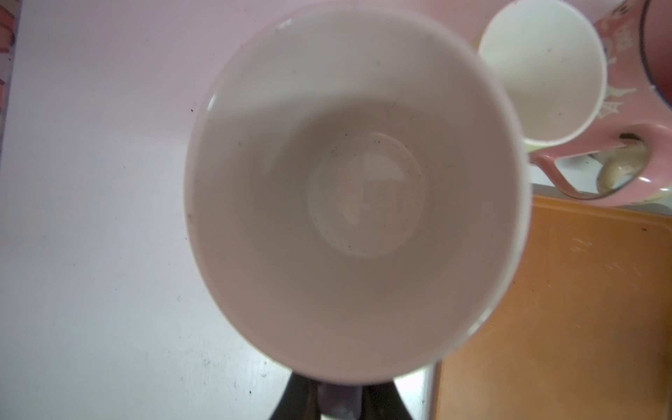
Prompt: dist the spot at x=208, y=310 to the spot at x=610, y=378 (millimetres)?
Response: Just about 414 millimeters.

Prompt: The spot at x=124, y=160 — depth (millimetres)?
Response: Roughly 215 millimeters.

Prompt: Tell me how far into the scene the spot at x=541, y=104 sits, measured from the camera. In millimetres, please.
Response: Close to 170 millimeters.

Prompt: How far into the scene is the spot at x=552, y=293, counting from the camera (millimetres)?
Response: That's 241 millimeters.

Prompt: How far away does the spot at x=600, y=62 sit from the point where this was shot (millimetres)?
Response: About 139 millimeters from the camera.

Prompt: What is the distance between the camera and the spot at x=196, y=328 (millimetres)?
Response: Approximately 218 millimeters.

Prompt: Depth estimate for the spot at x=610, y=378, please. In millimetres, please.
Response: It's 245 millimeters away.

